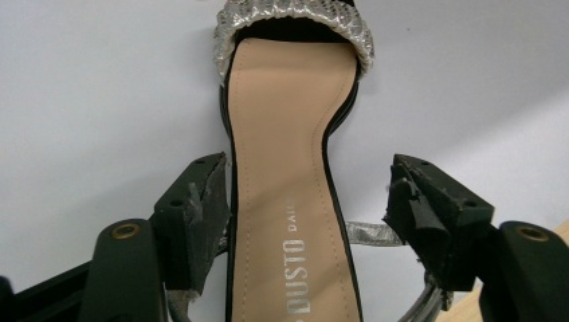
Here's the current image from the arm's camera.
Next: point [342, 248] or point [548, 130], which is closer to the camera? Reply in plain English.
That would be point [342, 248].
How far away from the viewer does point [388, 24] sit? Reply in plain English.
About 22.3 centimetres from the camera.
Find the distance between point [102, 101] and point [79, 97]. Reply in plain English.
Estimated: 1.2 centimetres.
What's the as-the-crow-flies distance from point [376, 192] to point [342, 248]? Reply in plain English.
Around 7.0 centimetres.
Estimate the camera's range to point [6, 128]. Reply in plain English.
Depth: 15.5 centimetres.
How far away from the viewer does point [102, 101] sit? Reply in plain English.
16.8 centimetres or so.
